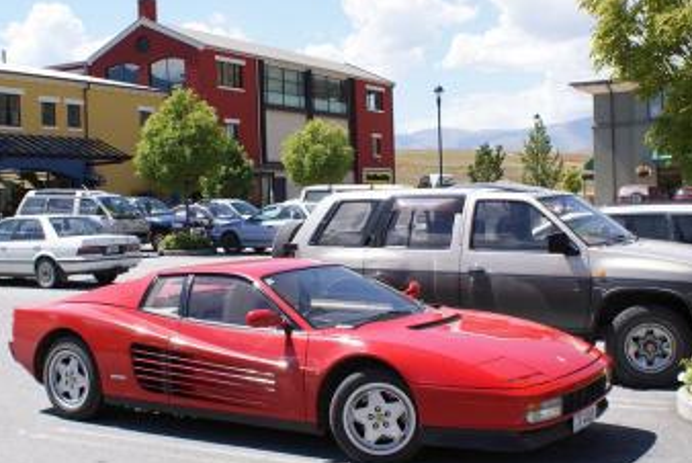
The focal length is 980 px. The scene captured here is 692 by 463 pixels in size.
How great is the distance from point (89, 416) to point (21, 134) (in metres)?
36.1

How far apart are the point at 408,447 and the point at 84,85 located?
4122 centimetres

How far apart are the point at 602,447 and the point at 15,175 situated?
129 feet

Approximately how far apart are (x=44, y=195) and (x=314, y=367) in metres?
24.5

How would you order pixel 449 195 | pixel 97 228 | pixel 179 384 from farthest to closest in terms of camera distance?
1. pixel 97 228
2. pixel 449 195
3. pixel 179 384

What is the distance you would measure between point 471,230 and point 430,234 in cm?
40

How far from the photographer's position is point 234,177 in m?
43.2

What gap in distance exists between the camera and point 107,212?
2752cm

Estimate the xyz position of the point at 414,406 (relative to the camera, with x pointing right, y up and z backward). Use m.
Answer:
(0.42, -1.09, -6.15)

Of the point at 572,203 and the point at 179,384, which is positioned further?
the point at 572,203

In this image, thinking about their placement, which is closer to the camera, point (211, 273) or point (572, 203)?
point (211, 273)

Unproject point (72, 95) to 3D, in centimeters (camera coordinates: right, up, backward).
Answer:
(-1242, 618, -4425)

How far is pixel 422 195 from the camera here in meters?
9.87

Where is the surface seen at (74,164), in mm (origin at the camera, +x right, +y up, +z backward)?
(-11798, 2891, -42397)

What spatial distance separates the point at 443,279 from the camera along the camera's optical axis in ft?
30.9

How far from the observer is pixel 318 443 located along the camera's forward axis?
6.96 metres

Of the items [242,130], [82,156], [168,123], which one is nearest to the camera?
[168,123]

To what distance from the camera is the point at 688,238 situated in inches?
457

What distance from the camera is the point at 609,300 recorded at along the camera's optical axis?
8.92 meters

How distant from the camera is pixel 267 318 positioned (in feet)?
21.8

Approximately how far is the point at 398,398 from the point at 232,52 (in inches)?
1817

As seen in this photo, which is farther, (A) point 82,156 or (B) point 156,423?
(A) point 82,156

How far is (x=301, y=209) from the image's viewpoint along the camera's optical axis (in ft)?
93.9
